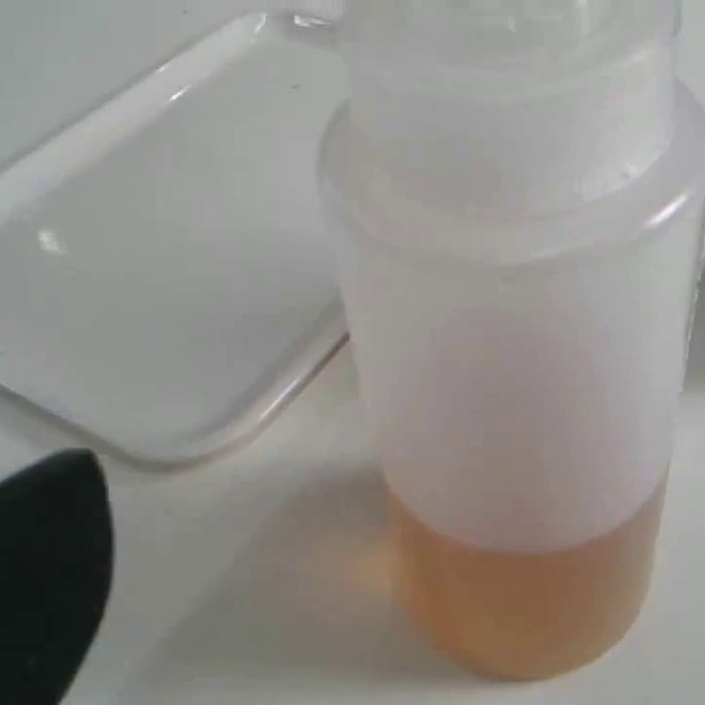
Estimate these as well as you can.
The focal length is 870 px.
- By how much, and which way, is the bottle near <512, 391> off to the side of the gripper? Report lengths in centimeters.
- Right by 0.8 cm.
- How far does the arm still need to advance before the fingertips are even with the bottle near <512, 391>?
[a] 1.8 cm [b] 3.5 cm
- [b] 3.5 cm
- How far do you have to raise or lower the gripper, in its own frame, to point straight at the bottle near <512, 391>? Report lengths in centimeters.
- Up by 0.3 cm.
